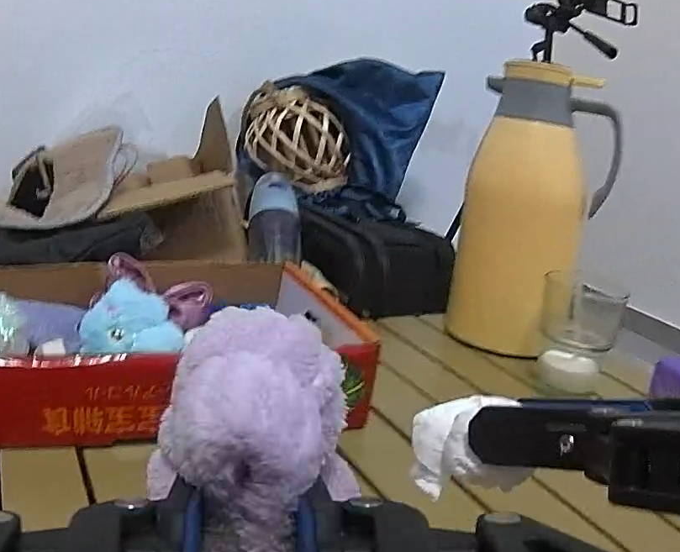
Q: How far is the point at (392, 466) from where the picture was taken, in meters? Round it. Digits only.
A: 0.42
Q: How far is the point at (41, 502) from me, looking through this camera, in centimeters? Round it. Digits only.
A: 32
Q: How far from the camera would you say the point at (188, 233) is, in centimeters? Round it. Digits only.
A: 79
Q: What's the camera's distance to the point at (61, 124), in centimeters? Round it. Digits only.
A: 101
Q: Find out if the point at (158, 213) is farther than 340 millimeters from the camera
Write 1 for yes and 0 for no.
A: 1
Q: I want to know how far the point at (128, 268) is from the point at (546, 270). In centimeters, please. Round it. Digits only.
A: 42
